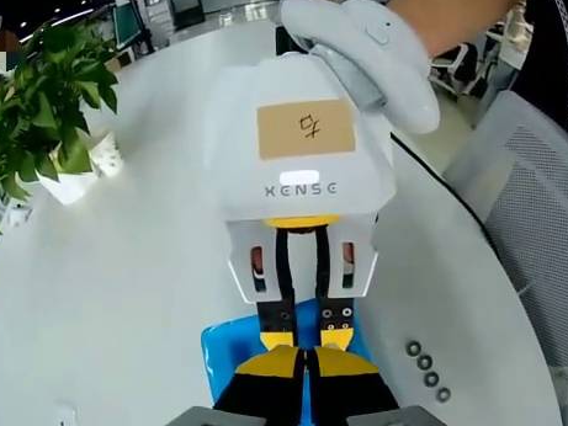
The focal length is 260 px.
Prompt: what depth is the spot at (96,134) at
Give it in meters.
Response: 0.375 meters

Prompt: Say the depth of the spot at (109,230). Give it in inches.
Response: 13.4 inches

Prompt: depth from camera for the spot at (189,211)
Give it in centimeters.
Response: 33.6 centimeters

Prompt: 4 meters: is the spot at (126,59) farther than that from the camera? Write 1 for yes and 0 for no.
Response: 0

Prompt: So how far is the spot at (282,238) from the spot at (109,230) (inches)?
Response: 13.2 inches

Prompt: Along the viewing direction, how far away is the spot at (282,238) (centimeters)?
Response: 14.6 centimeters

